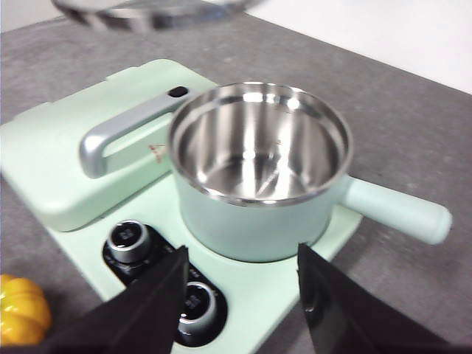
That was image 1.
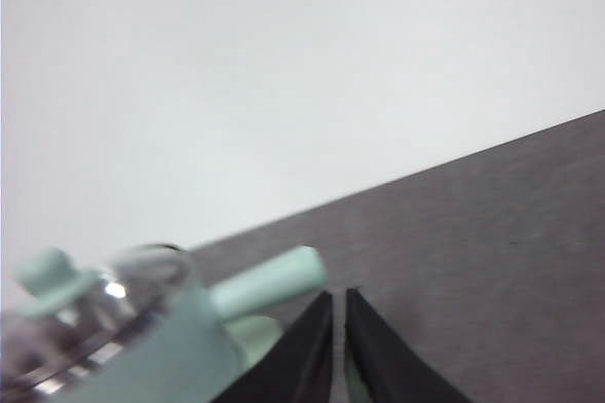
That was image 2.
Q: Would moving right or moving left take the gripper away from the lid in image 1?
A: right
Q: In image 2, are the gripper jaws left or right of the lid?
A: right
